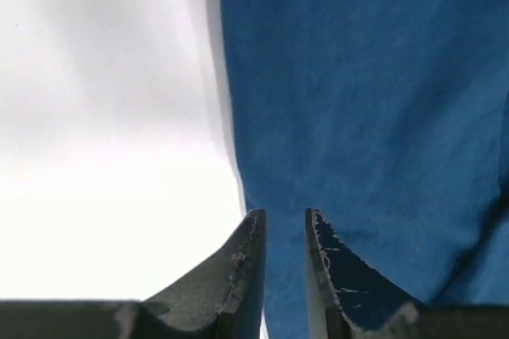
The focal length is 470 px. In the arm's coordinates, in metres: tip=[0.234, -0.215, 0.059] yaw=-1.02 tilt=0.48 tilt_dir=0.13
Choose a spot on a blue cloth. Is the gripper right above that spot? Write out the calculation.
Blue cloth: at (449, 36)
Spot straight below the gripper: (255, 160)
Offset right in the picture ≈ 0.077 m
Offset up in the picture ≈ 0.047 m
Picture right, in the arm's axes = (cos(yaw), sin(yaw)) = (cos(-1.02), sin(-1.02)) = (0.523, -0.852)
Picture up, in the arm's axes = (-sin(yaw), cos(yaw)) = (0.852, 0.523)
Move = offset right × picture right + offset up × picture up = 0.077 × (0.523, -0.852) + 0.047 × (0.852, 0.523) = (0.080, -0.041) m
Goal = tip + move = (0.234, -0.215) + (0.080, -0.041) = (0.314, -0.256) m
Length of the move = √(0.080² + (-0.041)²) = 0.090 m
Lined up (within 0.02 m)? 0.090 ≥ 0.02, so no
